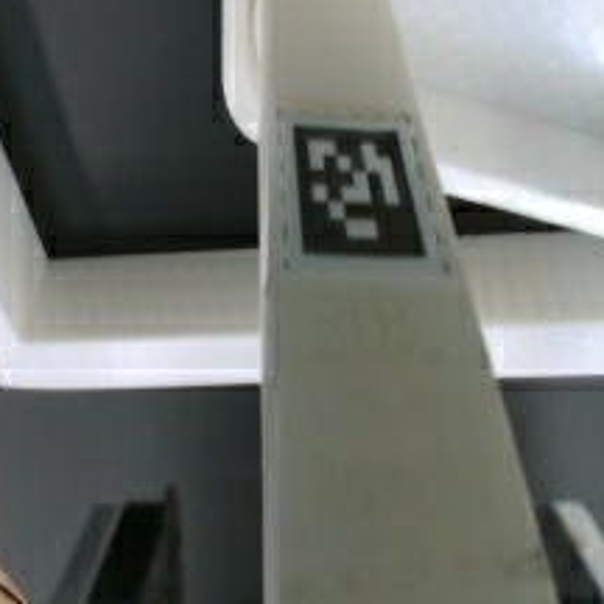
Input: Determine whether pixel [23, 113] or pixel [216, 387] is closer to the camera.
Output: Pixel [23, 113].
Input: Tell me the distance from the viewpoint to the leg located at [367, 325]. Measure in centimeters.
Output: 6.3cm.
Input: dist pixel [538, 93] to pixel [440, 227]? Measure in centimeters.
Output: 11.8cm.
Input: Range to pixel [563, 233]? Measure in centimeters.
Output: 19.3cm.
Input: Tell me how far into the scene pixel [538, 93] sits, measured from the camera. Measure in centimeters.
Output: 16.4cm.
